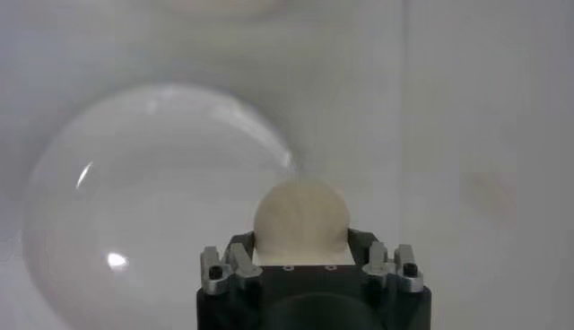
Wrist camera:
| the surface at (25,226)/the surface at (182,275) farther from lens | The surface at (182,275) |
